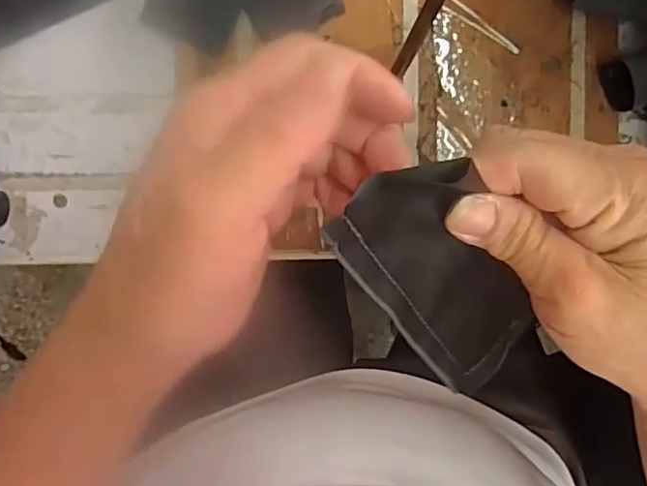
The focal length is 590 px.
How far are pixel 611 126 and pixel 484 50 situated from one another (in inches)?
3.77

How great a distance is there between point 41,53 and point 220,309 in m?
0.262

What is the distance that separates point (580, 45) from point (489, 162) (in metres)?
0.230

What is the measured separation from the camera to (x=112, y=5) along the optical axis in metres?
0.356

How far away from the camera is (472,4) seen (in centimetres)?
36.0

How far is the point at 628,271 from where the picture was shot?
6.90 inches

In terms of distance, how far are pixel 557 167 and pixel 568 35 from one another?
9.07 inches

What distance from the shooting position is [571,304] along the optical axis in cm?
18.1

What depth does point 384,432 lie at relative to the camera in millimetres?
349

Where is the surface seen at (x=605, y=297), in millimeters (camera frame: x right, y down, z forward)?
(87, 17, 178)

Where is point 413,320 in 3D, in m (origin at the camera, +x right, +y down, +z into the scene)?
(0.033, 0.028, 0.215)

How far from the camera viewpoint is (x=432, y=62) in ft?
1.171

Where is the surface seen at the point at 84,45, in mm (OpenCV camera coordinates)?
(-139, -116, 356)

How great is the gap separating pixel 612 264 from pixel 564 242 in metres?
0.016

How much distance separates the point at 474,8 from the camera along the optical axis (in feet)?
1.179

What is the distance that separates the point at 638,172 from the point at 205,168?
0.124 meters

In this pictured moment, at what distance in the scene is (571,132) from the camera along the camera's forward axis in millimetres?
368

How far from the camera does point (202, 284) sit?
15.9 cm
